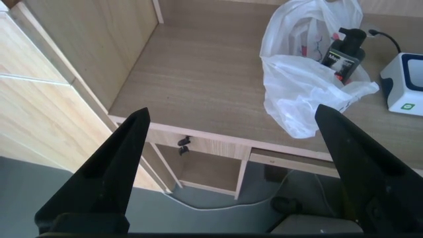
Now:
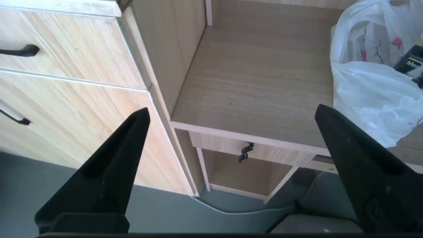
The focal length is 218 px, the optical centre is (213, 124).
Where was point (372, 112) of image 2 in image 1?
[289, 103]
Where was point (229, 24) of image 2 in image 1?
[180, 22]
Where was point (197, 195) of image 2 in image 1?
[169, 191]
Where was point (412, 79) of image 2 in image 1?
[336, 72]
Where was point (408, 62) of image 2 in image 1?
[330, 55]
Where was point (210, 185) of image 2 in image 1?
[181, 182]
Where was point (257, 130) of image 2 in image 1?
[189, 123]
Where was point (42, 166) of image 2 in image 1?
[19, 164]
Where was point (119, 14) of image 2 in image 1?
[6, 9]
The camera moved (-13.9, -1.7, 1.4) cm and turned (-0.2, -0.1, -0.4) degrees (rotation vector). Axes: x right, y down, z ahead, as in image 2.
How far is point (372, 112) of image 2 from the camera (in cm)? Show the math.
In image 1: (289, 103)
Lens distortion: small
Without the rotation = (289, 103) rotated by (0.2, 0.1, 0.4) degrees = (290, 103)
Disparity in x = 290 - 372 = -82 px
Pixels from centre = 290 - 213 = 77 px
Depth = (focal length × move right - pixels from centre × move ahead) / disparity = (218 × (-13.9) - 77 × 1.4) / (-82) = (-3030.2 - 107.8) / (-82) = -3138 / (-82) = 38.3 cm
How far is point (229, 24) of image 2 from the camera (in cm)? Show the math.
In image 1: (180, 22)
Lens distortion: small
Without the rotation = (180, 22) rotated by (0.2, 0.1, 0.4) degrees = (181, 21)
Disparity in x = 181 - 229 = -48 px
Pixels from centre = 181 - 213 = -32 px
Depth = (focal length × move right - pixels from centre × move ahead) / disparity = (218 × (-13.9) - (-32) × 1.4) / (-48) = (-3030.2 - (-44.8)) / (-48) = -2985.4 / (-48) = 62.2 cm
